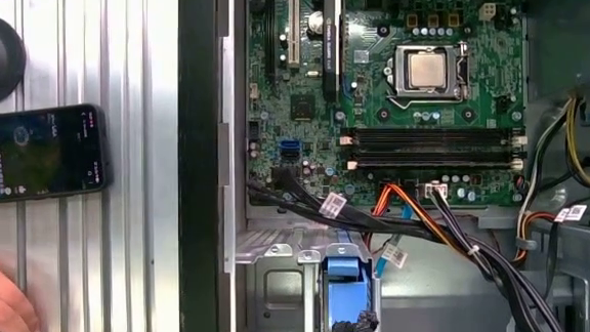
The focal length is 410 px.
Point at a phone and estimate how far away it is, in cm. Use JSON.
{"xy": [53, 149], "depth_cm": 35.9}
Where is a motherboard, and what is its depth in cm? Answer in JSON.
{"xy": [385, 39], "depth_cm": 35.8}
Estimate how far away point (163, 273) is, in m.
0.371
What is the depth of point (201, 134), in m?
0.199
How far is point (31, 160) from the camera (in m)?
0.359
